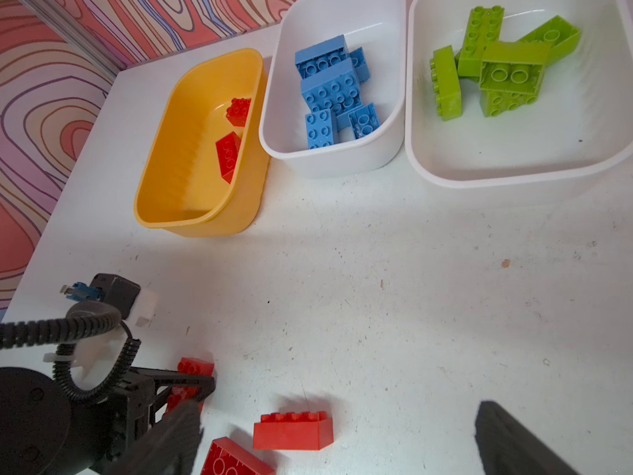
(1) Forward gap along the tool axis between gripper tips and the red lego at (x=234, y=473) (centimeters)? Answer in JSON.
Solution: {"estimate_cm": 9.2}
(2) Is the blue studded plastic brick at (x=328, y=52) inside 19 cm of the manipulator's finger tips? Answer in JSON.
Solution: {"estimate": false}
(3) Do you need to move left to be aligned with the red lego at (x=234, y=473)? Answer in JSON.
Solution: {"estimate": true}
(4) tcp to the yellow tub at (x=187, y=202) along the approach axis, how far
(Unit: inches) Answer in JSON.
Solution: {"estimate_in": 14.3}
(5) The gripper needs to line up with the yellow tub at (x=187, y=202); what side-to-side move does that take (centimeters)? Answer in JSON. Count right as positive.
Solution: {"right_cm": -21.3}
